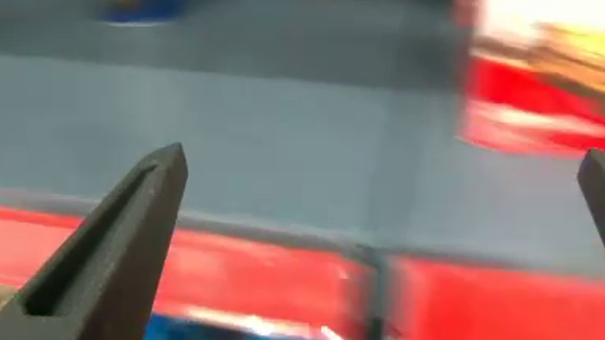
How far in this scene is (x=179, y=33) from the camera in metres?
0.412

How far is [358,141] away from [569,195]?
0.114 metres

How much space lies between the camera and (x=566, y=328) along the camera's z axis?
8.18 inches

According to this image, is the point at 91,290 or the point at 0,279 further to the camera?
the point at 0,279

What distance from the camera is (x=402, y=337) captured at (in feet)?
0.753

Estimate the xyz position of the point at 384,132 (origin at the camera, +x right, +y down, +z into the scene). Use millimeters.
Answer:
(48, -22, 295)

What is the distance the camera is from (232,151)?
286 mm

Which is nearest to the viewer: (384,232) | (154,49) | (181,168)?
(181,168)

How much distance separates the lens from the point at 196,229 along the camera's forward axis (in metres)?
0.248

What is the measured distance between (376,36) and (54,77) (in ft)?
0.761

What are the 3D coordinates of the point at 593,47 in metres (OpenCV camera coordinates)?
(0.144, -0.061, 0.240)

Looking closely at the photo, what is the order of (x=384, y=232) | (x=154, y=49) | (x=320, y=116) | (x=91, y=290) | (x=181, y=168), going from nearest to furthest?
(x=91, y=290)
(x=181, y=168)
(x=384, y=232)
(x=320, y=116)
(x=154, y=49)

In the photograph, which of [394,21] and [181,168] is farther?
[394,21]

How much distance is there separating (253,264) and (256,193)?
3.6cm

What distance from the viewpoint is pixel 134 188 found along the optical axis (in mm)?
108

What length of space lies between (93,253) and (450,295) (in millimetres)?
167

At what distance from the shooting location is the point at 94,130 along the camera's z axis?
0.308 m

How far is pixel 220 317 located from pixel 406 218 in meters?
0.104

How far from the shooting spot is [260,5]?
0.452 m

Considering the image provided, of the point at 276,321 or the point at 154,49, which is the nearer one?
the point at 276,321

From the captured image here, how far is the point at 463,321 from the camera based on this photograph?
0.719 feet

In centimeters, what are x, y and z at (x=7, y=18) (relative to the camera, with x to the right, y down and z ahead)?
(-24.4, -12.6, 44.9)

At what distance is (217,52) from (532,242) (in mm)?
260
